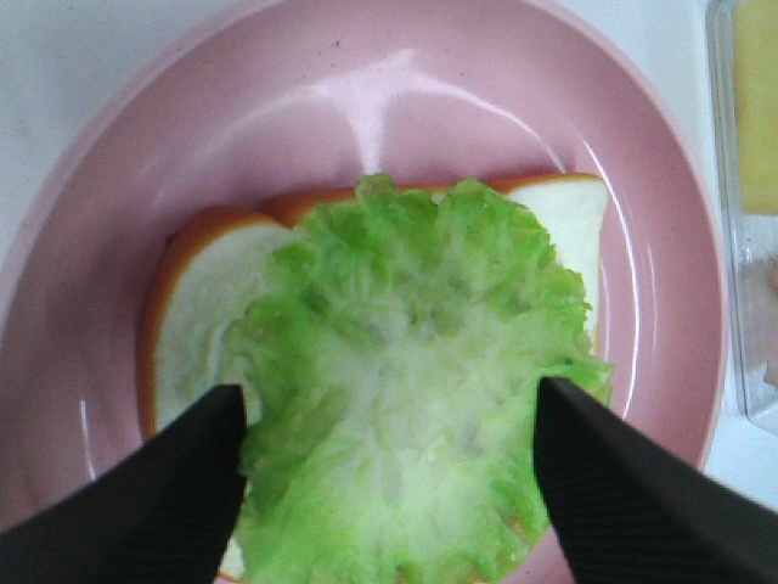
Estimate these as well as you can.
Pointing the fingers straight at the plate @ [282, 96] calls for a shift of 3 cm to the left and 6 cm up.
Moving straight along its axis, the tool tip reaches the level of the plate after 5 cm.
